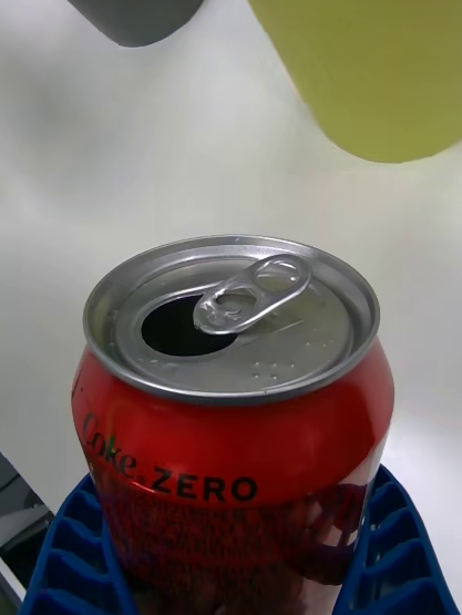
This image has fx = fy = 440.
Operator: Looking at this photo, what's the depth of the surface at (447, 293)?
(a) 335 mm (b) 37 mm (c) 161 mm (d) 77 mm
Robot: a
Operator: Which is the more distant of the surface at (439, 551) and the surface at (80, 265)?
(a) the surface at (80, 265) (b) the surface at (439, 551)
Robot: a
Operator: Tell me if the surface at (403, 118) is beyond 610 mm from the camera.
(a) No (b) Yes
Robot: a
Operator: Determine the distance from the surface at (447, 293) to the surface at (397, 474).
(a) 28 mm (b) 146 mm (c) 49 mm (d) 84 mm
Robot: b
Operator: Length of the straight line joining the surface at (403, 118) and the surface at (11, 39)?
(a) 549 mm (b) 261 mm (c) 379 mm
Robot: a
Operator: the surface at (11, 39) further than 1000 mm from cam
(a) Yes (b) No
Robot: b
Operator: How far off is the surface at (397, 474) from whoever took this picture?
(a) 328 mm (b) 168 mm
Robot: a
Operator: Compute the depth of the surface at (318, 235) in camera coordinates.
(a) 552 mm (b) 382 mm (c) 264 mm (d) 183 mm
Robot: b
